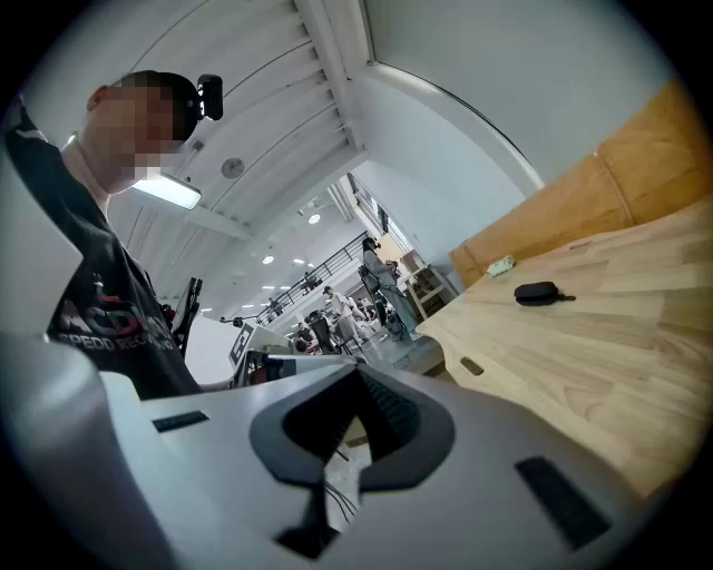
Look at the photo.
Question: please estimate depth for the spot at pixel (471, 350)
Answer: 440 millimetres

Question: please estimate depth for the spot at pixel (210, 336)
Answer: 3372 millimetres

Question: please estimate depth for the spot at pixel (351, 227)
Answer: 4791 millimetres

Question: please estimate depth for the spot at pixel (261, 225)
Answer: 2020 millimetres

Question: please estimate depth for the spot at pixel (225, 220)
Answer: 1659 millimetres

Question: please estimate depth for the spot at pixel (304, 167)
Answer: 1829 millimetres

